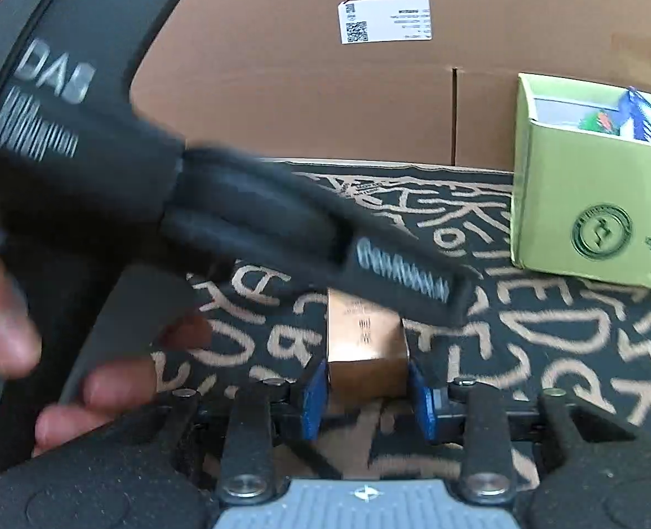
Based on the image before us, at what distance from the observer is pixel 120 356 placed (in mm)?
104

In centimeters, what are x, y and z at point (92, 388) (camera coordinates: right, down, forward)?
(-6.5, 3.3, 9.7)

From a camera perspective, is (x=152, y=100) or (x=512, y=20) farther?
(x=152, y=100)

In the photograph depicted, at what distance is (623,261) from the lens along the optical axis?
186 mm

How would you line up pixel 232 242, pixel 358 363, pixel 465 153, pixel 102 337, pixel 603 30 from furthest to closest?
pixel 465 153, pixel 603 30, pixel 358 363, pixel 102 337, pixel 232 242

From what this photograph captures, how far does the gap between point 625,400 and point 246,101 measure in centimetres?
40.1

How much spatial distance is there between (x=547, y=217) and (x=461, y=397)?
0.472ft

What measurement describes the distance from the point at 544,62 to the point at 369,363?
0.306m

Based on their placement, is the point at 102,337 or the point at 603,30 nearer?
the point at 102,337

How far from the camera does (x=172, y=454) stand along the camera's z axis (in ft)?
0.213

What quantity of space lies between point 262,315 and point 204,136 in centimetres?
29.8

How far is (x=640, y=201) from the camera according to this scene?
0.164m

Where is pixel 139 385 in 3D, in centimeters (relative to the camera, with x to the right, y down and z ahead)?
(-5.5, 3.5, 10.8)

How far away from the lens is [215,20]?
351mm

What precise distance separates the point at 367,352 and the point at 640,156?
0.528 ft

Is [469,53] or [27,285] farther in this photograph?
[469,53]

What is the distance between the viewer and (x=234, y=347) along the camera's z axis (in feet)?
0.631

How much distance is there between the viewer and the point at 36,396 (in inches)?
3.41

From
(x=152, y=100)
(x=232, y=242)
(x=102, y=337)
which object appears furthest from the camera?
(x=152, y=100)

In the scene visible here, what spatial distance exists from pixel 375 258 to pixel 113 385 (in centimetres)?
8.0

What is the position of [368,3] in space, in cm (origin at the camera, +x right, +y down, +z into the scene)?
(3.2, -22.5, 30.3)

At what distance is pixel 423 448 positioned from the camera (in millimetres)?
138

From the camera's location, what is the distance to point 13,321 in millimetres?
74
